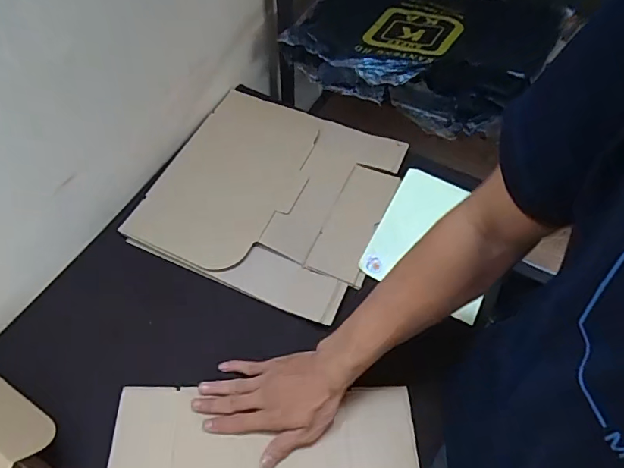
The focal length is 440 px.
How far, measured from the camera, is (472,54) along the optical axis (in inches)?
30.03

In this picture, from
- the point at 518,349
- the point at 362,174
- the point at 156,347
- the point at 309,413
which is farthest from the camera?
the point at 362,174

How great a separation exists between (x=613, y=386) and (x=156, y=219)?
570mm

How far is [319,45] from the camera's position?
75.4cm

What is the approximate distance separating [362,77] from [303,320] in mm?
414

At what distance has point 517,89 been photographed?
693 millimetres

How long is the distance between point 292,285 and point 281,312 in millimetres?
43

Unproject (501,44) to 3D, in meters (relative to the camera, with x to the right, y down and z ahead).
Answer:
(0.324, -0.328, 0.776)

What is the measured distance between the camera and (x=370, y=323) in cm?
46.8

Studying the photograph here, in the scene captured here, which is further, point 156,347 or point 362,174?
point 362,174

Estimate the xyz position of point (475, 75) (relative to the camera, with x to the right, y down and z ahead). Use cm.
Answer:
(27.0, -26.4, 74.7)

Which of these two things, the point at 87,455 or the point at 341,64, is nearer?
the point at 87,455

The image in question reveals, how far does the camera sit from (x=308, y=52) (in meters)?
0.743

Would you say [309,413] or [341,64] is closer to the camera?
[309,413]

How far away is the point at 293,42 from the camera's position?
732 mm

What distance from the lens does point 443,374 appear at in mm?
559

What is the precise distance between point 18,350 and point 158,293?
0.615 ft

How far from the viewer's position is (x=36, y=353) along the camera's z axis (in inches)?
21.49

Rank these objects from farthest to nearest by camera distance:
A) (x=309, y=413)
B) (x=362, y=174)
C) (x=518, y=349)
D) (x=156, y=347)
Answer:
(x=362, y=174) → (x=156, y=347) → (x=309, y=413) → (x=518, y=349)

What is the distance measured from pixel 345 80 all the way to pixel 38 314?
60.1 cm

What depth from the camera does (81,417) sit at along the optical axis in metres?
0.516

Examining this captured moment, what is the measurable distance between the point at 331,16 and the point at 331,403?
0.693 meters

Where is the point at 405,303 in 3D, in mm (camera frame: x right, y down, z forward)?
(89, 67, 445)
